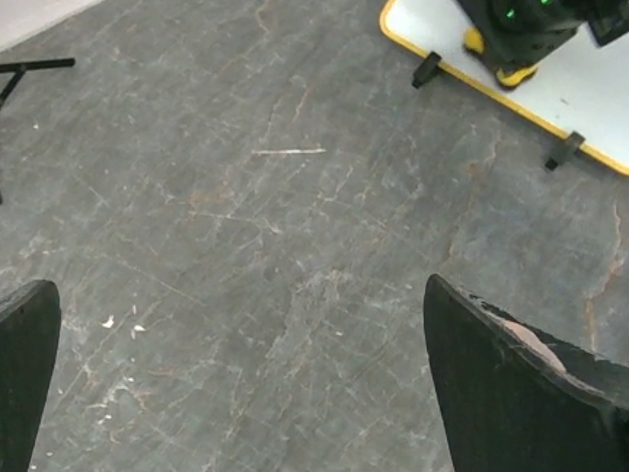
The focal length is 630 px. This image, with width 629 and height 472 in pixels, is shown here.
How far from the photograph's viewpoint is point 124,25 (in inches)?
26.73

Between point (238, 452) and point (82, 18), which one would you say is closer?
point (238, 452)

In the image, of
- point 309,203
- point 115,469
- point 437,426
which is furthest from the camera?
point 309,203

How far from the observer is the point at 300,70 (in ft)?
2.156

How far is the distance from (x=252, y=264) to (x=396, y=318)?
12.6 centimetres

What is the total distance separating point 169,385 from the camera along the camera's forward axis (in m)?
0.471

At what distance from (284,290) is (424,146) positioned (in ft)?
0.675

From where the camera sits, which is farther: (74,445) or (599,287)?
(599,287)

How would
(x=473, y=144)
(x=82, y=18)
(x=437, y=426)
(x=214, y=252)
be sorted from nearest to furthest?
(x=437, y=426), (x=214, y=252), (x=473, y=144), (x=82, y=18)

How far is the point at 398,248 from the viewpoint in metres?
0.551

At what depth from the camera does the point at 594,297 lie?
0.539 meters

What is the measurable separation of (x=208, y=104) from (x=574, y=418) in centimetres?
57.8

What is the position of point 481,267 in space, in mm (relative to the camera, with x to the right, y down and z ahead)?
(138, 26, 546)

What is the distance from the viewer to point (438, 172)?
0.597 meters

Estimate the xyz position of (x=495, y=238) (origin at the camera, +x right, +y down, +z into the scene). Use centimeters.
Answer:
(15.4, 0.1, 56.3)

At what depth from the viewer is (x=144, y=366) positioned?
47.7 centimetres

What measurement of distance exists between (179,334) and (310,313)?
0.106m

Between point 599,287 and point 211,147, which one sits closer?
point 599,287

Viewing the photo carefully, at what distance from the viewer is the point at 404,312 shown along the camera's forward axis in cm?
51.8

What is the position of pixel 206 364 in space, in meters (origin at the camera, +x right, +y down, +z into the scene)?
(-0.084, 0.099, 0.482)

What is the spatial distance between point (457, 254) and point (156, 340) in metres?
0.262

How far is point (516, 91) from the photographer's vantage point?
0.623m

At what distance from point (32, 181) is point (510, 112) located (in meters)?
0.468
